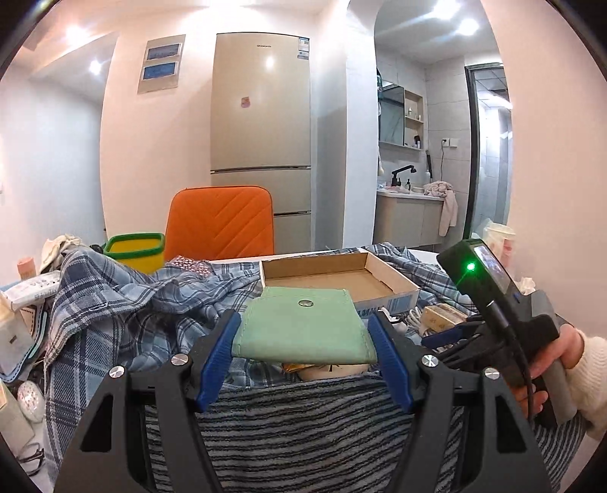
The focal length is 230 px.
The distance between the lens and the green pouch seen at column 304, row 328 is 118mm.
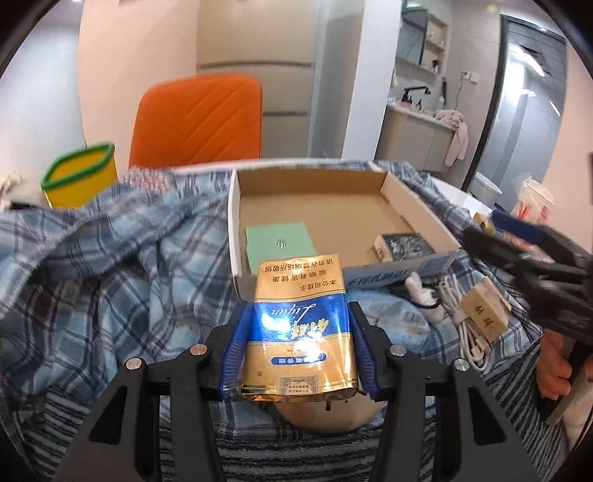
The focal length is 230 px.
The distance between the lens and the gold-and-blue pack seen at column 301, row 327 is 102mm.
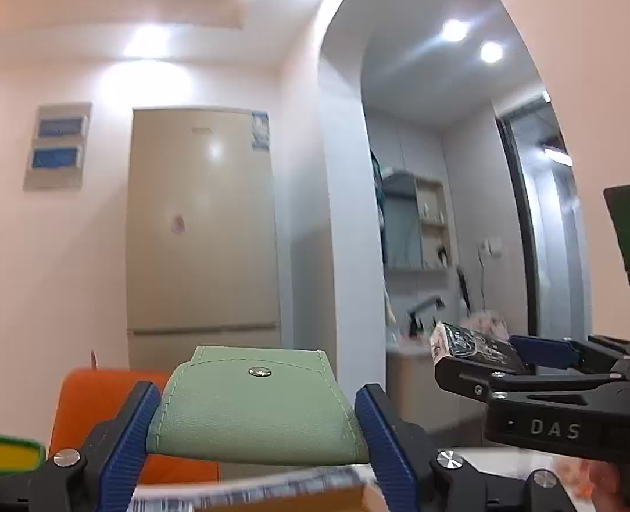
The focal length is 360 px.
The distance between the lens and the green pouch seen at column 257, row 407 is 108mm.
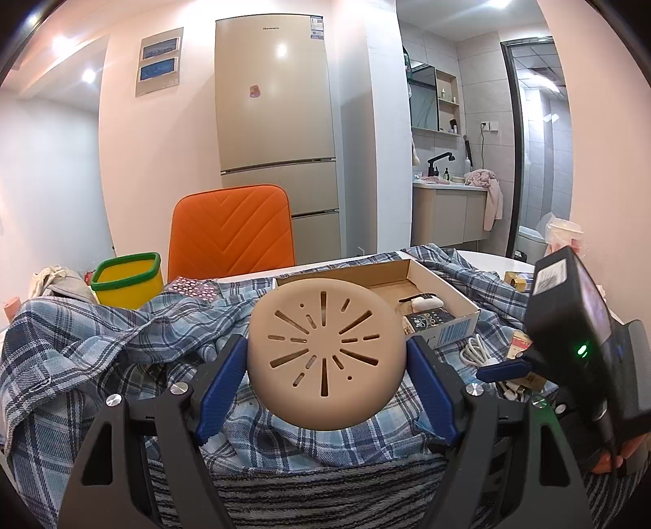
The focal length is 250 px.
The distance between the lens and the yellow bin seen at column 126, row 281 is 305mm.
